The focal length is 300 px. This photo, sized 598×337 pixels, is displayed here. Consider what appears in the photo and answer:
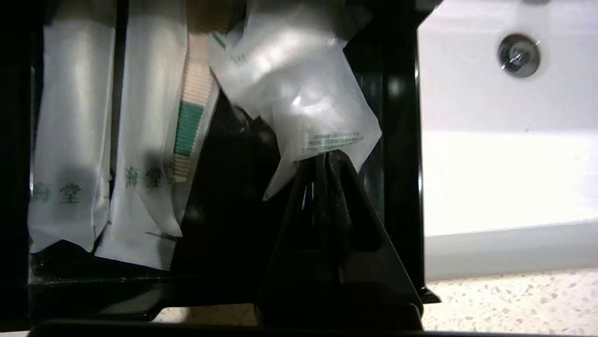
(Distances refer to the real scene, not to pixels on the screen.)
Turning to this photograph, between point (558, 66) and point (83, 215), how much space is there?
1.752ft

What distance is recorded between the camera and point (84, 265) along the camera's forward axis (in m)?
0.16

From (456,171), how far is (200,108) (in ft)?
0.99

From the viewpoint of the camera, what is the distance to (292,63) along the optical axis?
0.16 metres

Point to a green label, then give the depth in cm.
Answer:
(187, 128), 16.5 cm

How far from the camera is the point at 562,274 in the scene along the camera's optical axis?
7.81 inches

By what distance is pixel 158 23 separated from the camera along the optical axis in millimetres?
147

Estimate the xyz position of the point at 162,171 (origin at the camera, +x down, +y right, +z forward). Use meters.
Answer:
(-0.001, -0.066, 0.144)

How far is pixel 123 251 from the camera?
161 mm

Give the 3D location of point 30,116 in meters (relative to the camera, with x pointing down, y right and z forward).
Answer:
(-0.029, -0.141, 0.156)

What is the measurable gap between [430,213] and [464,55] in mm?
207

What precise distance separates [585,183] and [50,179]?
1.681 ft

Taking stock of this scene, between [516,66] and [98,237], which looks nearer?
[98,237]

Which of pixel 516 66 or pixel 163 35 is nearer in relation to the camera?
pixel 163 35

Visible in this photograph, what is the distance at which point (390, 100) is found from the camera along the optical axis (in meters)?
0.17

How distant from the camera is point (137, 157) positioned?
0.14 meters

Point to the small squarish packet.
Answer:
[299, 94]

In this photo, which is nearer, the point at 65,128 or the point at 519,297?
the point at 65,128

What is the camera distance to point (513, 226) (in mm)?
335
